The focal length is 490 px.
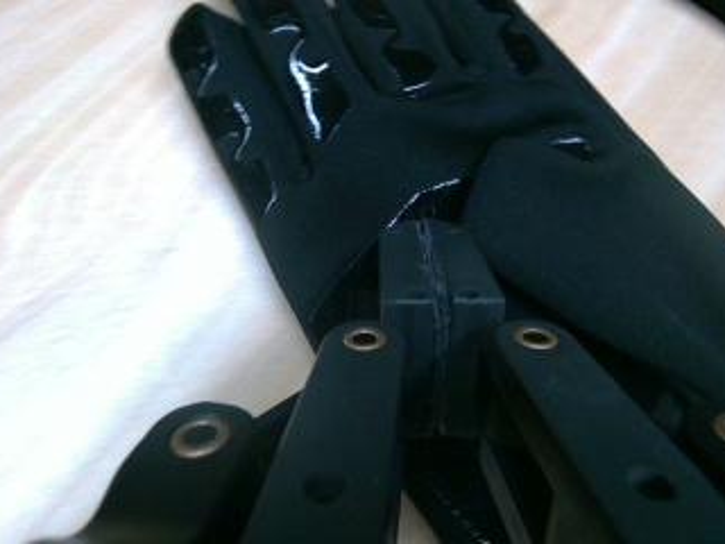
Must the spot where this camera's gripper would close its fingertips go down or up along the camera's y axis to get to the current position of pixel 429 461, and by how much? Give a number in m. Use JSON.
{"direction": "down", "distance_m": 0.027}

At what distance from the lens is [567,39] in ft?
0.489

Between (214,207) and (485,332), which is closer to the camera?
(485,332)

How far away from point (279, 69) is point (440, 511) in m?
0.099

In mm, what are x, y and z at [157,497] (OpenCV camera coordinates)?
(-22, 24, 53)

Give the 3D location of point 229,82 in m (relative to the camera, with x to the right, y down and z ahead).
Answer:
(-0.030, -0.043, 0.112)

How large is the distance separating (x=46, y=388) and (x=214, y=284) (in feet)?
0.126

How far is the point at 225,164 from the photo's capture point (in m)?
0.109

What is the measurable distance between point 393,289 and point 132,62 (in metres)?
0.099

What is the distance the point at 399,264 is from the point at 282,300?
1.07 inches

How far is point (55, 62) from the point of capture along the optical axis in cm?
12.8

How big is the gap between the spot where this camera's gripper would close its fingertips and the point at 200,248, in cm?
5.4

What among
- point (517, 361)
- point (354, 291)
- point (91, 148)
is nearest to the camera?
point (517, 361)

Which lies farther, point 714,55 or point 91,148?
point 714,55

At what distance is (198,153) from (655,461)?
0.111 metres

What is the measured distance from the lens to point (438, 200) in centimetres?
10.7

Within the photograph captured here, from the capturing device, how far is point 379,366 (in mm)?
70

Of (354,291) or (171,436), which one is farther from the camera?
(354,291)

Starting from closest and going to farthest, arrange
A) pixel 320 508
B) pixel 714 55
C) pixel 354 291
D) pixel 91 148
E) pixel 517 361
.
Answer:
pixel 320 508 → pixel 517 361 → pixel 354 291 → pixel 91 148 → pixel 714 55

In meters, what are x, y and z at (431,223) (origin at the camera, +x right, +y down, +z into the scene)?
(0.015, -0.010, 0.105)

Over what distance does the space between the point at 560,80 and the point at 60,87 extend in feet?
0.423

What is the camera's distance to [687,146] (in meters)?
0.139

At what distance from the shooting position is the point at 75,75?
12.7 cm

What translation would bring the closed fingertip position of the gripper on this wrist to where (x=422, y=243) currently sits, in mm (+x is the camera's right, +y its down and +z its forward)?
(-4, -12, -15)

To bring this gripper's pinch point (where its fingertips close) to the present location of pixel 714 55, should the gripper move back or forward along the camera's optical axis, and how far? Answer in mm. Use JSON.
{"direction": "forward", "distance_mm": 42}

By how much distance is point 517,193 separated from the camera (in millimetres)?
109

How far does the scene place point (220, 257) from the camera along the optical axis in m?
0.114
